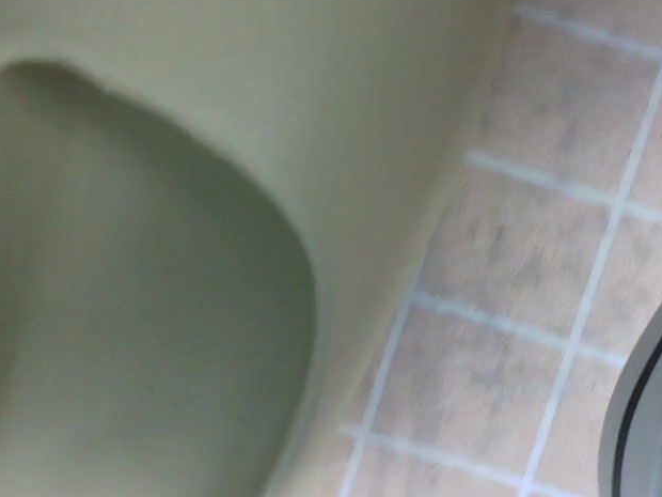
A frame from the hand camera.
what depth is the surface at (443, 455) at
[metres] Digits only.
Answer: 0.271
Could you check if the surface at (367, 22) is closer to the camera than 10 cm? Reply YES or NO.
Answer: NO
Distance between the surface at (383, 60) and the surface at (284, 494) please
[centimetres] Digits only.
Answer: 10.8
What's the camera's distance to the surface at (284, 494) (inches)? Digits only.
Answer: 9.5
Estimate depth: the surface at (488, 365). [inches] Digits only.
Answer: 10.5
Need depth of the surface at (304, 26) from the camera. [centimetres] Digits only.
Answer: 19.9
